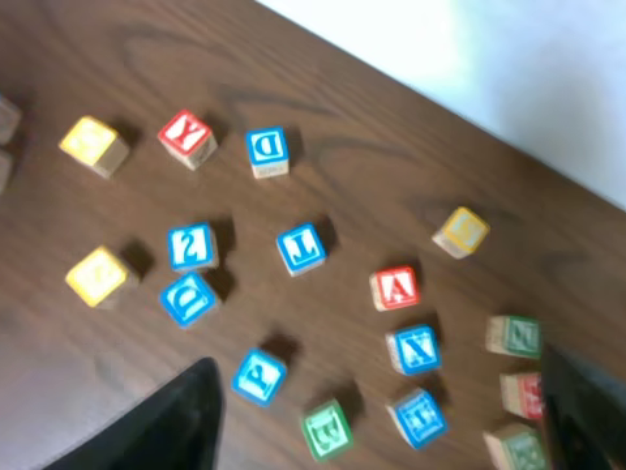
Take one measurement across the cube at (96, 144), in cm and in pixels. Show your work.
Actual size: about 3.4 cm
Edges: (83, 163), (109, 127)
Size in pixels = sqrt((109 - 83)^2 + (163 - 127)^2) = 44 px
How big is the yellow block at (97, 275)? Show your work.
Actual size: about 3.5 cm
Edges: (78, 294), (116, 259)
Size in pixels = sqrt((116 - 78)^2 + (294 - 259)^2) = 52 px
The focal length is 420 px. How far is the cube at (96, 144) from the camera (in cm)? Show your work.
Depth = focal length * actual size / size in pixels = 420 * 3.4 / 44 = 32.5 cm
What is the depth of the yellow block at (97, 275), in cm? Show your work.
Depth = focal length * actual size / size in pixels = 420 * 3.5 / 52 = 28.3 cm
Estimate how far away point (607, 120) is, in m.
0.335
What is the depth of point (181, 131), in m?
0.336
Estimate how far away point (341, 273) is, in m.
0.361
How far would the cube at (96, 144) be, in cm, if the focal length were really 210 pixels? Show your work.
Depth = focal length * actual size / size in pixels = 210 * 3.4 / 44 = 16.2 cm
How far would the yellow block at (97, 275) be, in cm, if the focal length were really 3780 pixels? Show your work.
Depth = focal length * actual size / size in pixels = 3780 * 3.5 / 52 = 254.4 cm
